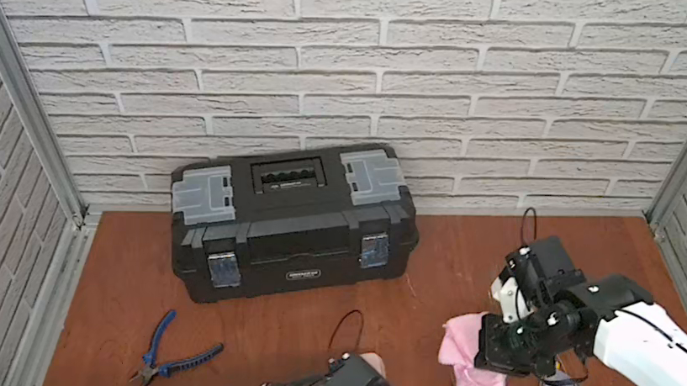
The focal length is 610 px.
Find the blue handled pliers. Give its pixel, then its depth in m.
(149, 370), 0.986 m
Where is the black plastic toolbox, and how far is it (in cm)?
(288, 221), 97.4 cm
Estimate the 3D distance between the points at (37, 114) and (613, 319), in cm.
97.7
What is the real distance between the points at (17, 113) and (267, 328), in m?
0.567
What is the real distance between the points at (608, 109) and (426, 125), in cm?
32.3
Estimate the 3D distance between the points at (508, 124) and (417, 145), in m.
0.169
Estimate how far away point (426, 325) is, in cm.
107.2
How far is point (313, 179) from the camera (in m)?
1.035
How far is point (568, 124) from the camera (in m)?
1.118
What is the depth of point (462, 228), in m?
1.213
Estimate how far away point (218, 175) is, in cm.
103.0
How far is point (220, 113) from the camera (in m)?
1.096
